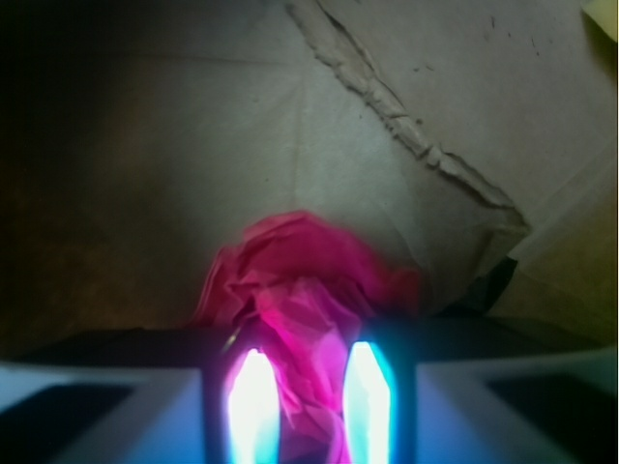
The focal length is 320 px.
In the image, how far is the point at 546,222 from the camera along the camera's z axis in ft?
0.30

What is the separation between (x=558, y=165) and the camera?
0.09 meters

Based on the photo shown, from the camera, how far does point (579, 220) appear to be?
91mm

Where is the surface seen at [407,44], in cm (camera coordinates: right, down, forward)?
(3.1, -5.2, 8.4)

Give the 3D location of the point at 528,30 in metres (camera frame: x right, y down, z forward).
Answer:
(0.064, -0.056, 0.079)

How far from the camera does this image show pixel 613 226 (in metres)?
0.09

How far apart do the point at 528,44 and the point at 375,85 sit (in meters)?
0.04

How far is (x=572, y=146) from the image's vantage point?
85mm

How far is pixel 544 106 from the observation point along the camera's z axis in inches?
3.31

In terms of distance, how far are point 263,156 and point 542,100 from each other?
3.19 inches

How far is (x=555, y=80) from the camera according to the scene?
82 millimetres

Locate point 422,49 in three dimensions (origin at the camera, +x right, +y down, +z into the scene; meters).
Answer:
(0.035, -0.051, 0.084)

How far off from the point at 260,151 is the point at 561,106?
0.09m

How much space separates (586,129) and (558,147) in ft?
0.03

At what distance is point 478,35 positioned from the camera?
0.08 metres

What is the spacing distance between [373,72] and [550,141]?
55 mm

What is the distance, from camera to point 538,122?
0.09 m
